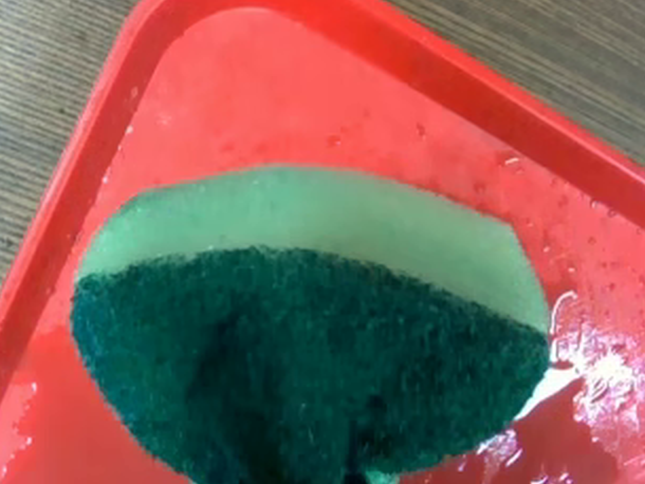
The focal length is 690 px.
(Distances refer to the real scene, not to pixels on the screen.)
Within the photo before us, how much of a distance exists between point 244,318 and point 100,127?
14.1cm

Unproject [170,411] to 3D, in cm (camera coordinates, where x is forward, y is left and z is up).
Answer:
(8.3, 1.9, -2.1)

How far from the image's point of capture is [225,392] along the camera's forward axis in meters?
0.081

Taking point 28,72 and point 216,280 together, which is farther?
point 28,72

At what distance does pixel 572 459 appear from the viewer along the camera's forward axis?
28.6cm

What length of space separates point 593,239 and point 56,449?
212mm

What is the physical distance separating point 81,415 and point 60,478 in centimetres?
2.3

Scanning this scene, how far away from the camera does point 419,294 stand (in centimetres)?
7.9

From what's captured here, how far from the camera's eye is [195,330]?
3.14 inches

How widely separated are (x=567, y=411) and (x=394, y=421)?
0.223 m

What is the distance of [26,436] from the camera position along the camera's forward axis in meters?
0.218

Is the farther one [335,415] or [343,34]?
[343,34]

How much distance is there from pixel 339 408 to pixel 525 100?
0.605 feet

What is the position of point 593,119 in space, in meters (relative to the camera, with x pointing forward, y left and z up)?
(0.269, -0.105, 0.047)

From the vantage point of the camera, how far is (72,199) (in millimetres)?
205

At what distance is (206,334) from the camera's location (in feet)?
0.262

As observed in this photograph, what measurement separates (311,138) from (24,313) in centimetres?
10.7

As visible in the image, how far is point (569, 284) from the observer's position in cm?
27.2

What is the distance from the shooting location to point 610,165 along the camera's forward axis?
25.4cm

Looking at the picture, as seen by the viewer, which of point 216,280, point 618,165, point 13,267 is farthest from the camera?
point 618,165

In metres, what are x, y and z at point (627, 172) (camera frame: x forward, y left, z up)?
(0.256, -0.112, 0.026)

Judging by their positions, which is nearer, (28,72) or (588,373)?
(28,72)

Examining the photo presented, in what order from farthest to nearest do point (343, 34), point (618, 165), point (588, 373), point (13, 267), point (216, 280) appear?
point (588, 373) → point (618, 165) → point (343, 34) → point (13, 267) → point (216, 280)
